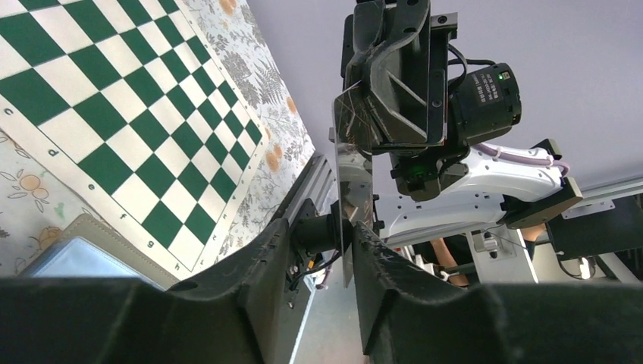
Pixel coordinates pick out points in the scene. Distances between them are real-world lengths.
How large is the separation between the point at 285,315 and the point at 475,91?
14.92 inches

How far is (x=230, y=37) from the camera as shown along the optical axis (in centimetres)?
57.6

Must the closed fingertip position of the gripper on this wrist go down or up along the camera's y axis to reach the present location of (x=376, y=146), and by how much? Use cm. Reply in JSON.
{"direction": "up", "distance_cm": 4.4}

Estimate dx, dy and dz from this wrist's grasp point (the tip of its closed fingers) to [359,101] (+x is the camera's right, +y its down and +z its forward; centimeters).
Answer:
(1.9, -5.8, 0.1)

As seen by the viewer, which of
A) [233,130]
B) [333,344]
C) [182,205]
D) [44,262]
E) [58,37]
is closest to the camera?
[44,262]

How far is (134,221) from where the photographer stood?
30.1 cm

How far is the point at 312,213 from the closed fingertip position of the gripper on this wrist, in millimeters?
510

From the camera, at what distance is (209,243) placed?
382 mm

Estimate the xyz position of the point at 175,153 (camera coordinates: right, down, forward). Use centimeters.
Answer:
(-16.9, -3.7, 37.3)

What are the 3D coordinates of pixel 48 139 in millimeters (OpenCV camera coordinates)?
(-216, -36, 254)

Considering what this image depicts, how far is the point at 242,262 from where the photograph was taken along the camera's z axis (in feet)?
0.302

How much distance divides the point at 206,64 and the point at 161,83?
117 millimetres

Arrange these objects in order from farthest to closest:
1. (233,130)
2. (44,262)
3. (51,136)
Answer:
(233,130) > (51,136) > (44,262)

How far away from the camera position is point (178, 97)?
40.7cm

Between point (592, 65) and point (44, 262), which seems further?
point (592, 65)

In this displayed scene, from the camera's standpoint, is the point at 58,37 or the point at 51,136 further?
the point at 58,37

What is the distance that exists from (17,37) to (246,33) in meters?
0.440

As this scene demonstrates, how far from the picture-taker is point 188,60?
1.464ft

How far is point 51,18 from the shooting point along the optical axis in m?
0.286

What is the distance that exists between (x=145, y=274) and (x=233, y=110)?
1.062 feet

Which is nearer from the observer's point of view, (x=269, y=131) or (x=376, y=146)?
(x=376, y=146)

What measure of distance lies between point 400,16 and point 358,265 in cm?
16.5

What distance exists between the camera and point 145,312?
39mm

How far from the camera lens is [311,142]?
79.4 cm

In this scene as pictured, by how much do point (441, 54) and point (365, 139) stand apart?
0.115m

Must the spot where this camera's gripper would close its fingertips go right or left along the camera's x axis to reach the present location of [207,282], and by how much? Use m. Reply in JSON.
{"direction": "left", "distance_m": 0.025}

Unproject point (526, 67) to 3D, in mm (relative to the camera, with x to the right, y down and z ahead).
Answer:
(421, -245, 667)
